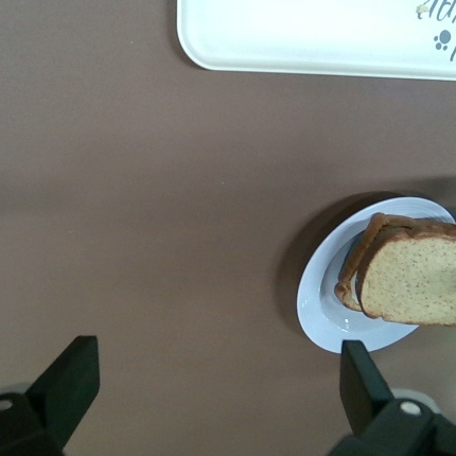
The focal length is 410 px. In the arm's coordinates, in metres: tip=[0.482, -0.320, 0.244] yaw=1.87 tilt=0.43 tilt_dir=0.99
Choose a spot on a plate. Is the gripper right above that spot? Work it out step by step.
Plate: pixel (425, 13)
Spot straight below the gripper: (157, 169)
Error right in the image ~ 0.268 m
Error up in the image ~ 0.131 m
Image right, in the arm's axes = (cos(yaw), sin(yaw)) = (cos(1.87), sin(1.87)) = (-0.295, 0.956)
Image up, in the arm's axes = (-sin(yaw), cos(yaw)) = (-0.956, -0.295)
Move = error right * image right + error up * image up = 0.268 * (-0.295, 0.956) + 0.131 * (-0.956, -0.295) = (-0.204, 0.218) m
Goal = tip + move = (0.482, -0.320) + (-0.204, 0.218) = (0.278, -0.102) m
Length of the move = sqrt((-0.204)**2 + 0.218**2) = 0.299 m
Lined up (within 0.02 m)? 0.299 >= 0.02, so no
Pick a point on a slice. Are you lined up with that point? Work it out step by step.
Slice: pixel (418, 273)
Spot straight below the gripper: (157, 169)
Error right in the image ~ 0.258 m
Error up in the image ~ -0.126 m
Image right, in the arm's axes = (cos(yaw), sin(yaw)) = (cos(1.87), sin(1.87)) = (-0.295, 0.956)
Image up, in the arm's axes = (-sin(yaw), cos(yaw)) = (-0.956, -0.295)
Move = error right * image right + error up * image up = 0.258 * (-0.295, 0.956) + (-0.126) * (-0.956, -0.295) = (0.044, 0.284) m
Goal = tip + move = (0.482, -0.320) + (0.044, 0.284) = (0.526, -0.036) m
Length of the move = sqrt(0.044**2 + 0.284**2) = 0.287 m
Lined up (within 0.02 m)? 0.287 >= 0.02, so no
